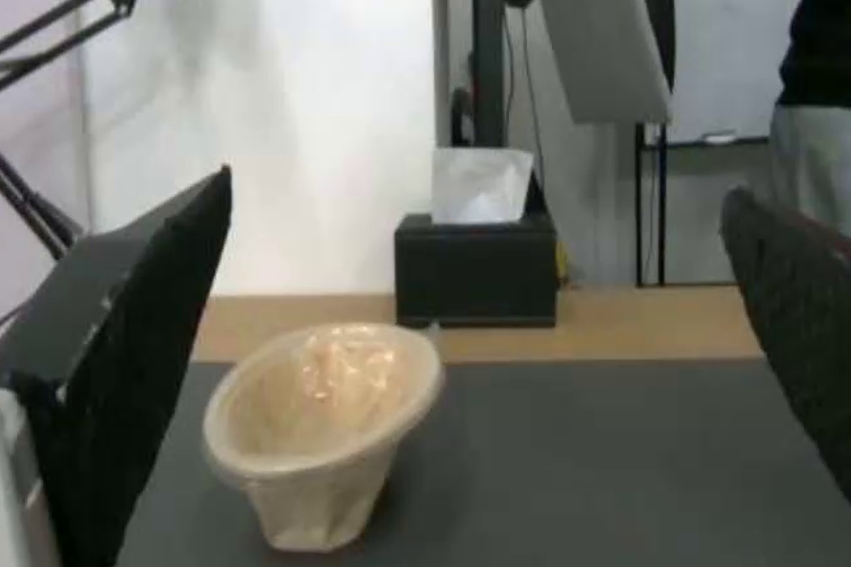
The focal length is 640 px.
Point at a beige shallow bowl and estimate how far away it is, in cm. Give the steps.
Position in the image: (306, 425)
Opposite edges: (229, 374), (391, 465)
Apparent span = sqrt((391 - 229)**2 + (465 - 374)**2) = 186 px
Physical span ~ 12.9 cm
Depth = focal length * physical span / apparent span = 640 * 12.9 / 186 = 44.4 cm
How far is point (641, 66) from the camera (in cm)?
188.5
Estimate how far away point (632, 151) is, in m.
2.939
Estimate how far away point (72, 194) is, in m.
0.959
